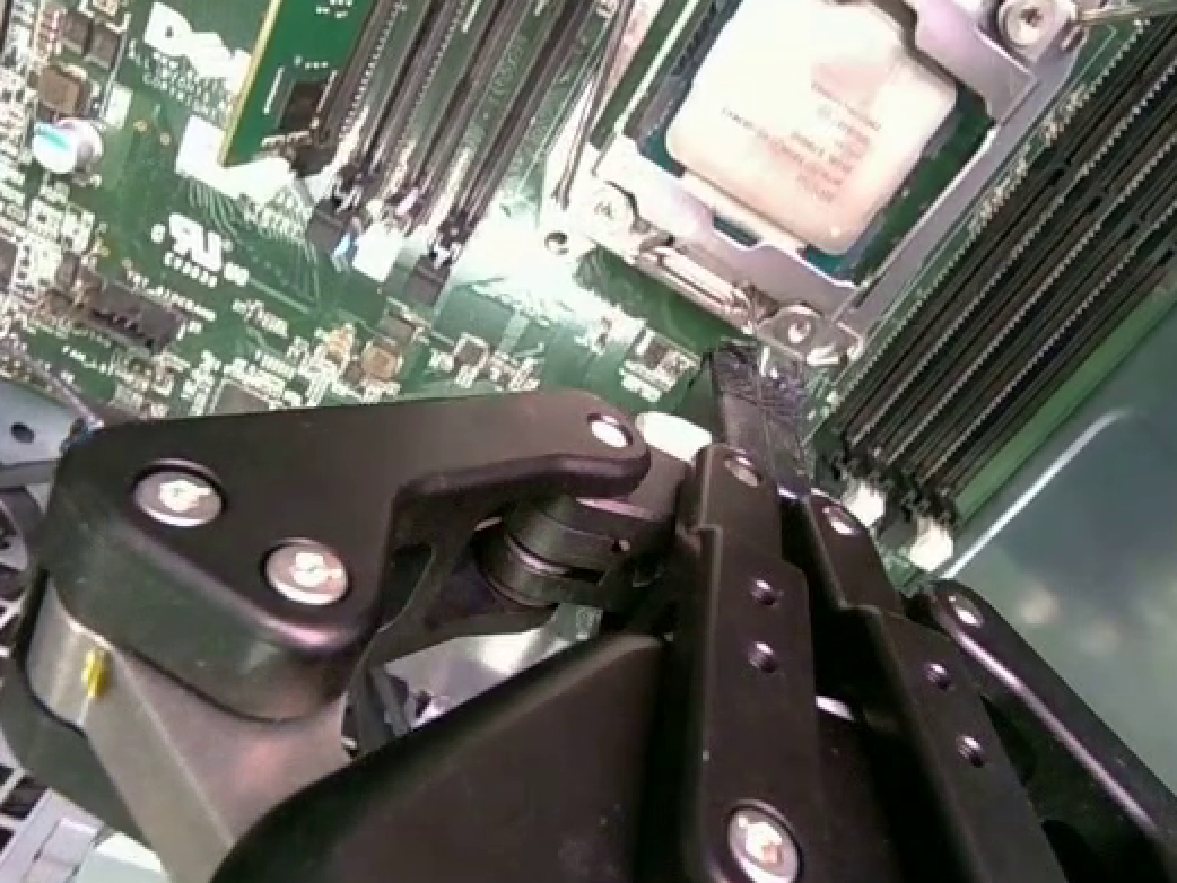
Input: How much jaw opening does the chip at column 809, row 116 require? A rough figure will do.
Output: 4 centimetres
